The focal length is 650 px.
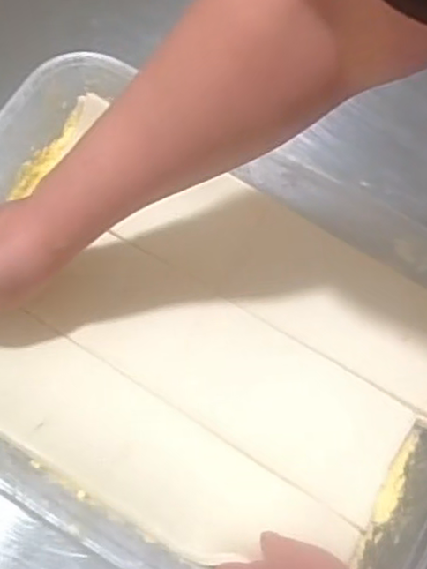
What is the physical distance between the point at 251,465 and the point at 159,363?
9.4 centimetres

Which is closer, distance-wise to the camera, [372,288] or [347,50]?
[347,50]

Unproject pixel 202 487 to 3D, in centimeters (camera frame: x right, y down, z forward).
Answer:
(-0.7, 13.5, 42.2)

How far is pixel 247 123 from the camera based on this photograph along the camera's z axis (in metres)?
0.319

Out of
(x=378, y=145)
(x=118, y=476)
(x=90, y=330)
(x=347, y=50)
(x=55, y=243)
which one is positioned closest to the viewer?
(x=347, y=50)

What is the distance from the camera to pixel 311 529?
0.420 metres

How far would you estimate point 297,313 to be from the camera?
477 millimetres

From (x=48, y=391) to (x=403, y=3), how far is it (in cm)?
31.2

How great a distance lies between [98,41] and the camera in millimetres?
571

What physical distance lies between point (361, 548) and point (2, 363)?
0.891 ft

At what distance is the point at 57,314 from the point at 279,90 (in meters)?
0.231

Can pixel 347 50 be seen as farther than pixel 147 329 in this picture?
No

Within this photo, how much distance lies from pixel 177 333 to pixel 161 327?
13 millimetres

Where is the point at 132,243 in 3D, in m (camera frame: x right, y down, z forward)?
(-0.060, -0.029, 0.479)

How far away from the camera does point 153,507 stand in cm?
40.8

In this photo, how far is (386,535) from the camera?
0.414 meters

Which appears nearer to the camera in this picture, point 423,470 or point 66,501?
point 66,501

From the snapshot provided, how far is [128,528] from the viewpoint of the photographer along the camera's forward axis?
15.66 inches

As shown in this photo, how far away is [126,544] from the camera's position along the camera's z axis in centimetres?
38.0

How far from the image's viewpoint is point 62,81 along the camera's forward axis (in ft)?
1.592

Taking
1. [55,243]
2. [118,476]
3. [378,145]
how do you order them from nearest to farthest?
[55,243] → [118,476] → [378,145]

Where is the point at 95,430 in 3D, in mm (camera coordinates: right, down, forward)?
(-79, 98, 425)

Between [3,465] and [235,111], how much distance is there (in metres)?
0.250
